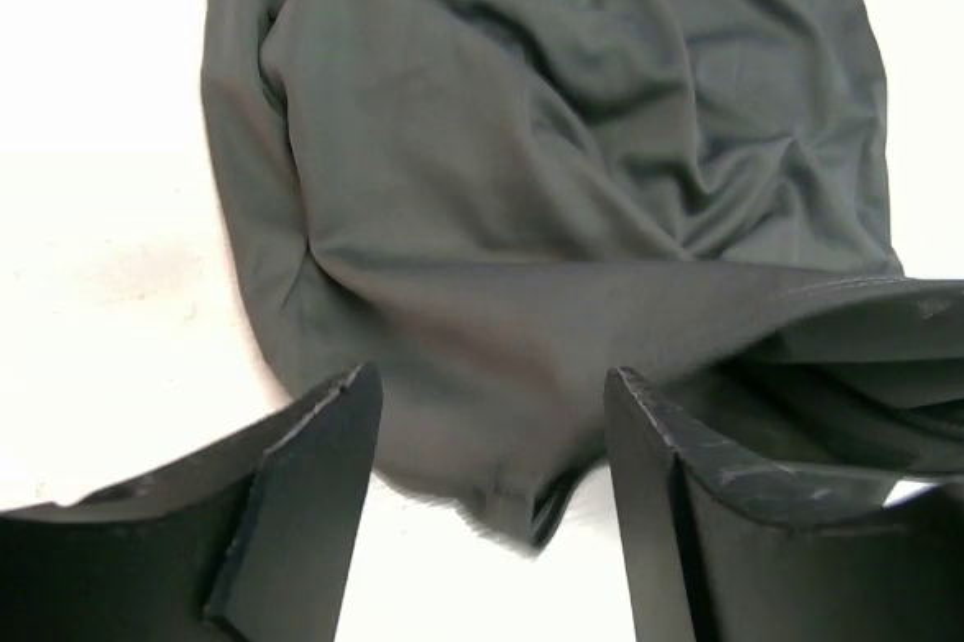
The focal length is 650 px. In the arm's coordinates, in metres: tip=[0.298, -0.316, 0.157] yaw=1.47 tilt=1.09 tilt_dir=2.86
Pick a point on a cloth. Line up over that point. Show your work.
Cloth: pixel (567, 160)
Going straight down, the gripper lands at: (405, 395)
Offset right in the picture ≈ 0.059 m
Offset up in the picture ≈ 0.096 m
Picture right, in the arm's axes = (cos(yaw), sin(yaw)) = (cos(1.47), sin(1.47)) = (0.101, 0.995)
Picture up, in the arm's axes = (-sin(yaw), cos(yaw)) = (-0.995, 0.101)
Move = offset right · picture right + offset up · picture up = 0.059 · (0.101, 0.995) + 0.096 · (-0.995, 0.101) = (-0.090, 0.068) m
Target = tip + move = (0.298, -0.316) + (-0.090, 0.068) = (0.208, -0.248) m
Distance to move = √((-0.090)² + 0.068²) = 0.113 m
Lined up before moving (within 0.02 m)? 0.113 ≥ 0.02, so no
